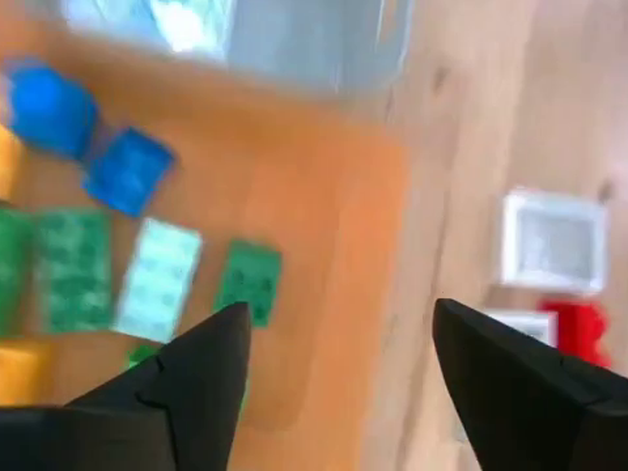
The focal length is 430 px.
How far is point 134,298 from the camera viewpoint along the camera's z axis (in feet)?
0.742

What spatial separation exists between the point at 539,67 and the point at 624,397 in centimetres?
35.8

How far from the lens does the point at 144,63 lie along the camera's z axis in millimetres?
221

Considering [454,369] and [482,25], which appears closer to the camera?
[454,369]

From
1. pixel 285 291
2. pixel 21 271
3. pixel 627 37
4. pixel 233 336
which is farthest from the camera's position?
pixel 627 37

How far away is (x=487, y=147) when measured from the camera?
1.065ft

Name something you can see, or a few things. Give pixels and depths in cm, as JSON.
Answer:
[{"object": "orange tray", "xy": [310, 196], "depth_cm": 27.7}]

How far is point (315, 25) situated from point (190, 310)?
0.668ft

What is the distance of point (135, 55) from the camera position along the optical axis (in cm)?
22.2

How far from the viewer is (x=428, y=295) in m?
0.298

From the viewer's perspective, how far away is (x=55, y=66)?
0.743 ft

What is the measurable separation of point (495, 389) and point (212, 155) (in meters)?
0.219

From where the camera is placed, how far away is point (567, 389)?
0.203 ft

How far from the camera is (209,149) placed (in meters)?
0.259

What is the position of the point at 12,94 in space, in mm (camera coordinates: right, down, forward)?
(-133, -62, 181)

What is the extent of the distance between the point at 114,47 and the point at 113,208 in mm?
85

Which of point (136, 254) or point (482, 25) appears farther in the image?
point (482, 25)

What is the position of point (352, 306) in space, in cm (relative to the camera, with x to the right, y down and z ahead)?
(2.5, 4.7, 27.9)
